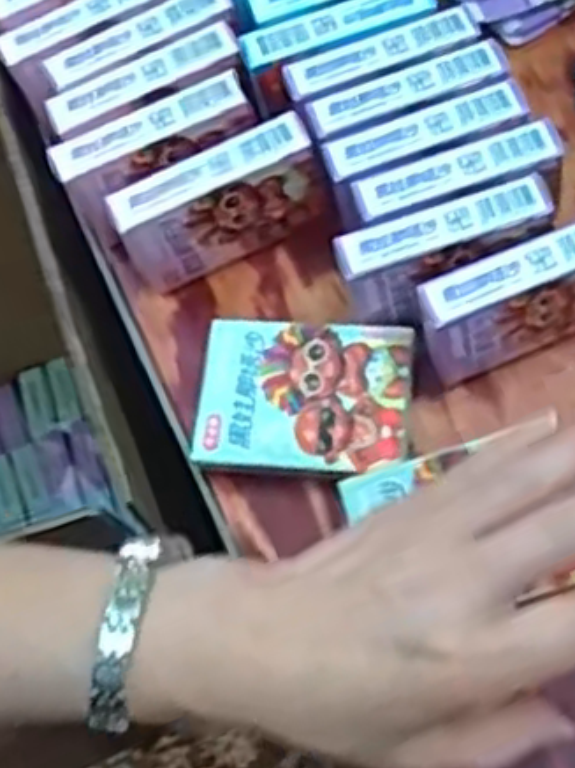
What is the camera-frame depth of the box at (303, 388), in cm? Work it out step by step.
Opposite edges: (197, 399), (411, 399)
Physical span across the line of sight ≈ 9.5 cm
Span in pixels = 411 - 197 = 214 px
Focal length ≈ 1080 px
Depth = focal length · physical span / span in pixels = 1080 · 9.5 / 214 = 47.9 cm
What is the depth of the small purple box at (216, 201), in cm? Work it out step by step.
Opposite edges: (125, 251), (317, 160)
Physical span across the line of sight ≈ 10.0 cm
Span in pixels = √((317 - 125)² + (251 - 160)²) = 212 px
Depth = focal length · physical span / span in pixels = 1080 · 10.0 / 212 = 50.9 cm
